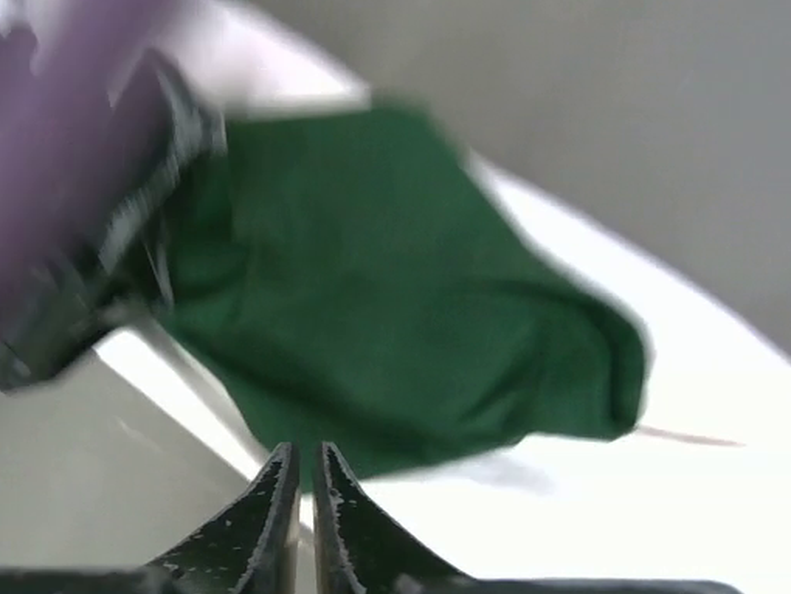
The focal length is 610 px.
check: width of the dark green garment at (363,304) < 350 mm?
yep
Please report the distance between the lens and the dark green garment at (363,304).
9 in or so.
